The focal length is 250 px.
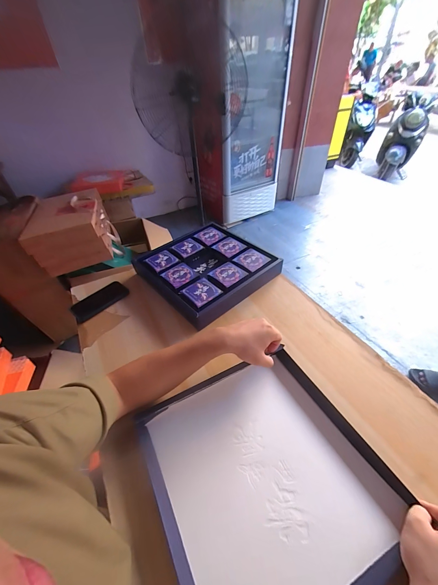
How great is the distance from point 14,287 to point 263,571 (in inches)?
57.18

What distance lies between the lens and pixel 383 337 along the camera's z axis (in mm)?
1631

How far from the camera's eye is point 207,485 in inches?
16.51

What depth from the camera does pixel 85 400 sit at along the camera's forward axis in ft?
1.254

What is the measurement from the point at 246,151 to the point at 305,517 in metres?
2.609

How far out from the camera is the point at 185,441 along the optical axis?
0.466m

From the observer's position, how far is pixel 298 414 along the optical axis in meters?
0.484

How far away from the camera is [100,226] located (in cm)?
124.3

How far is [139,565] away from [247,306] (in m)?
0.532

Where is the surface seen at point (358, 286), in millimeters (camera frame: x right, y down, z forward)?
(1083, -49, 1952)

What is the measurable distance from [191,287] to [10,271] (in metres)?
1.010

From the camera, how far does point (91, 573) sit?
0.945ft

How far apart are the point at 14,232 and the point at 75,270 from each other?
290 millimetres

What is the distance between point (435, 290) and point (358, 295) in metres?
0.668

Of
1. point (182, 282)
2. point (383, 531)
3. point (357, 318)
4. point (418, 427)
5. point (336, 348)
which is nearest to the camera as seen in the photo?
point (383, 531)

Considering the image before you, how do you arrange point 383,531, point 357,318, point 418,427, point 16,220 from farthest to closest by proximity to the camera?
point 357,318
point 16,220
point 418,427
point 383,531

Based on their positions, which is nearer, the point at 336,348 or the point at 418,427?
the point at 418,427

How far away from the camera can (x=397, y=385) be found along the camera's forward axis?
1.722 feet

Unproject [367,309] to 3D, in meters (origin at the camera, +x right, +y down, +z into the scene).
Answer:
(1.051, 0.122, 1.775)

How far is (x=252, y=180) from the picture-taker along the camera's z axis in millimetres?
2555

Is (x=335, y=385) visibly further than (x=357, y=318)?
No

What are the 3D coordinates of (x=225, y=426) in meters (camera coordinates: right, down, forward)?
(0.013, 0.255, 0.480)

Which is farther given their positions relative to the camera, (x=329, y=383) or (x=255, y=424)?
(x=329, y=383)
